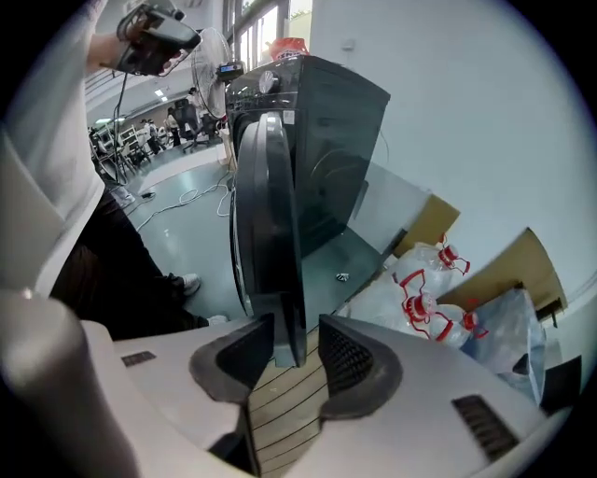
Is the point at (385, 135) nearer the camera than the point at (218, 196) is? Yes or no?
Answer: Yes
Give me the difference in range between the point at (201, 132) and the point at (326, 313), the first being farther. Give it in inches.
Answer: 70.8 inches
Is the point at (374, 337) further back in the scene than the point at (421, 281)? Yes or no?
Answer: No
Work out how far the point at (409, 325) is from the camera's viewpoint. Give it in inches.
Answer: 11.0 inches
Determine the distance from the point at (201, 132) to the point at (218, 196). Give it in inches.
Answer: 115.8 inches
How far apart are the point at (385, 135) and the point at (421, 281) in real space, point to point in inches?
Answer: 32.0 inches
